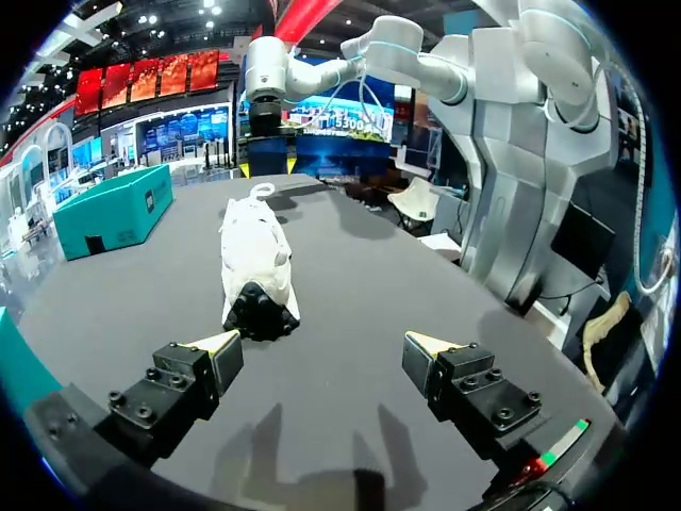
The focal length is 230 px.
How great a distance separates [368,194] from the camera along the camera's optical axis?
3.532m

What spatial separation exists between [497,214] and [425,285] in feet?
1.357

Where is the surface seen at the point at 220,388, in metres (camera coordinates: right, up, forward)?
(-0.048, -0.057, 0.076)

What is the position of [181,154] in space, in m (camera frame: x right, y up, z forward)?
(-3.558, 2.346, 4.045)

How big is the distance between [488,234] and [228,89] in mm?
6043

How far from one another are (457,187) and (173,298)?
5.147 feet

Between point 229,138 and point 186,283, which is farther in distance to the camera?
point 229,138

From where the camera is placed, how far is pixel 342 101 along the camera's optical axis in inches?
92.13

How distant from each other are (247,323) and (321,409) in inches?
4.46

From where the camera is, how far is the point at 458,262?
34.78 inches

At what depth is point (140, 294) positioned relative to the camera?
0.829 feet

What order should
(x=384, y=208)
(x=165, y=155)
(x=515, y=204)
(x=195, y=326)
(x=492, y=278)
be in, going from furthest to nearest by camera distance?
(x=165, y=155)
(x=384, y=208)
(x=492, y=278)
(x=515, y=204)
(x=195, y=326)

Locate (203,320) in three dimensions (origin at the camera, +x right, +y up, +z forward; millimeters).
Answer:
(-160, -82, 238)

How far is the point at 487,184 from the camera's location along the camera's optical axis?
1.836 feet

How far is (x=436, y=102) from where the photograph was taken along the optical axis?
53.7 centimetres

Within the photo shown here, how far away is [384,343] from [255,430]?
0.164 m

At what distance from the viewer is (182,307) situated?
25.1 cm

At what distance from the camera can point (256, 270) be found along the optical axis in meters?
0.192

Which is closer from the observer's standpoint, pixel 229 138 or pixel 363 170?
pixel 363 170

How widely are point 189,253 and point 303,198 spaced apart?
0.414 meters

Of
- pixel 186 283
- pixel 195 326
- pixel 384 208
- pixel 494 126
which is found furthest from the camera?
pixel 384 208

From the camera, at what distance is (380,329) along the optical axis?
254 mm

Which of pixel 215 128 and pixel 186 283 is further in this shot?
pixel 215 128
